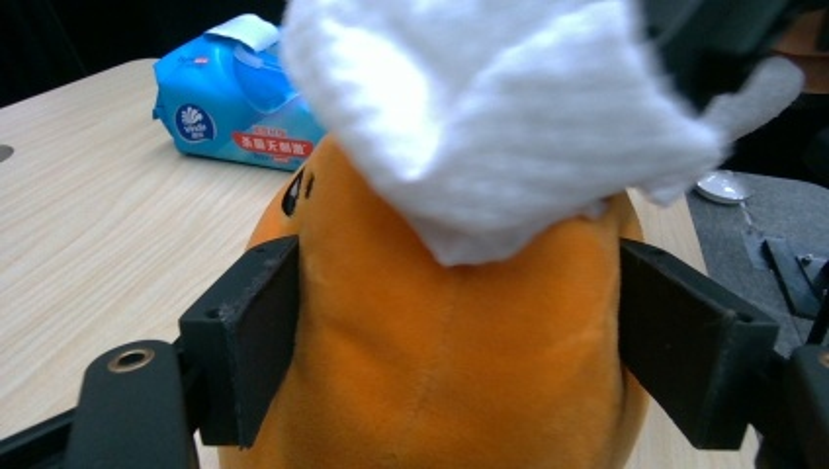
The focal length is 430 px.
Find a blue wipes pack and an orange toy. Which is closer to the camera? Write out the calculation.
Blue wipes pack: at (231, 110), depth ≈ 28.5 cm
Orange toy: at (456, 372), depth ≈ 7.5 cm
Compare the depths: 7.5 < 28.5
Closer: orange toy
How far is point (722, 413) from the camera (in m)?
0.07
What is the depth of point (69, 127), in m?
0.37
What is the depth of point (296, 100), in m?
0.27
